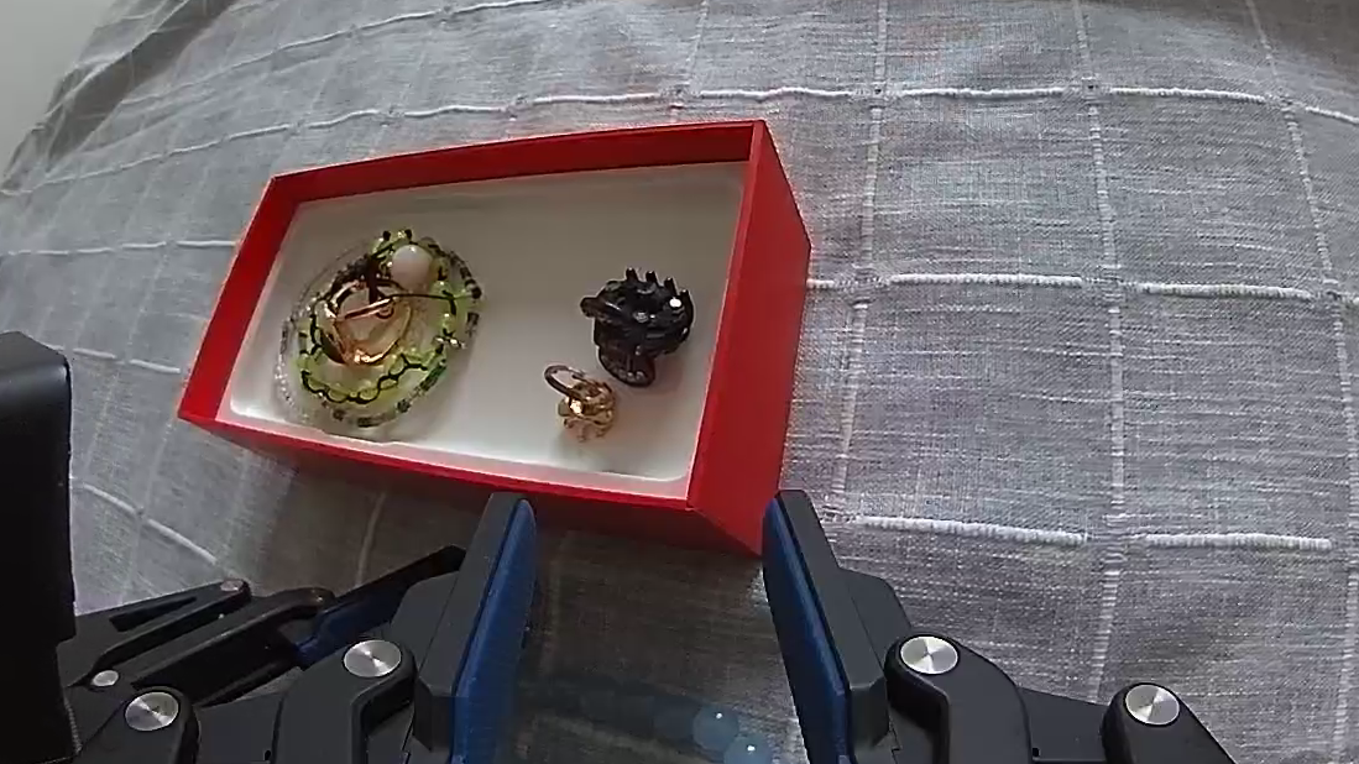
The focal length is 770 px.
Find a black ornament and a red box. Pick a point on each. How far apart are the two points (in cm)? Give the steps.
Black ornament: at (636, 317), depth ≈ 17.1 cm
Red box: at (547, 216), depth ≈ 20.6 cm
Offset across the image ≈ 3.7 cm
Depth offset = 20.6 − 17.1 = 3.5 cm
Total distance = √(offset across the image² + depth offset²) = √(3.7² + 3.5²) = 5.1 cm
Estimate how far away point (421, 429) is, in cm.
19.8
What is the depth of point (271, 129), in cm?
36.8
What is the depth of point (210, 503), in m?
0.265
